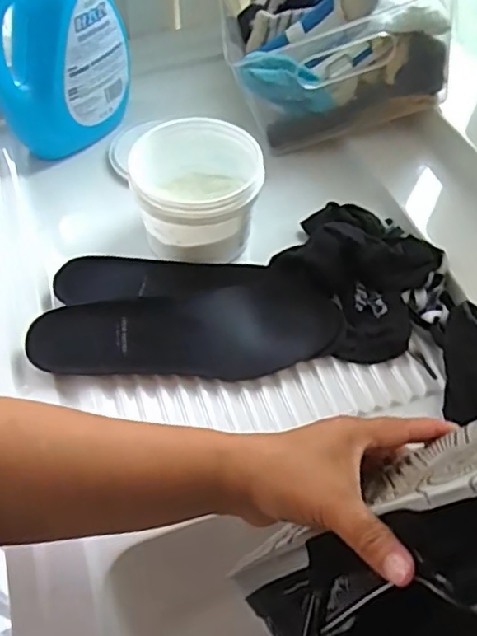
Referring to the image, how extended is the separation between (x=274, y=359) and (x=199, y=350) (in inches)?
2.65

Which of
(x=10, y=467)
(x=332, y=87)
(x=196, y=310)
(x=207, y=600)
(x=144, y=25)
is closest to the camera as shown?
(x=10, y=467)

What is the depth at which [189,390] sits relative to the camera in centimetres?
54.0

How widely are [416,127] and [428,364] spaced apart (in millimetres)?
307

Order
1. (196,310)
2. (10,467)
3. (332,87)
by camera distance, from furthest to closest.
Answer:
(332,87)
(196,310)
(10,467)

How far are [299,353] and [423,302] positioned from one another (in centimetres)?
13.4

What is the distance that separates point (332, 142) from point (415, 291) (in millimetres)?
238

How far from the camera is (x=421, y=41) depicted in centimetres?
63.3

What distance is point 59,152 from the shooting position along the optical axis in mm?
744

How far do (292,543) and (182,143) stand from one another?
40.6 cm

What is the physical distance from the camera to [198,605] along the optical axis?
1.920ft

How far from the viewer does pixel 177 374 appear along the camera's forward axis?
529mm

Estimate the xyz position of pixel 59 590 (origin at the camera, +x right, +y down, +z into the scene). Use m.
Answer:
(-0.121, 0.183, 0.415)

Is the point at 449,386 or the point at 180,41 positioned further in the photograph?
the point at 180,41

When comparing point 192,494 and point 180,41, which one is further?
point 180,41

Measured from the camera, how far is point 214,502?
37.7cm

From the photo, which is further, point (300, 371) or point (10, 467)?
point (300, 371)

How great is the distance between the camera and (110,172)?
726 millimetres

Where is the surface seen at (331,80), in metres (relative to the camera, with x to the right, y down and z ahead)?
(0.101, -0.261, 0.669)

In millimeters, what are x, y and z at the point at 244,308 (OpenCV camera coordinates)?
(5, -9, 551)

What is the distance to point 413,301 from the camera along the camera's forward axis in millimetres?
587

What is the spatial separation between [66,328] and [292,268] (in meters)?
0.21

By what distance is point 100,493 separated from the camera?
366 millimetres
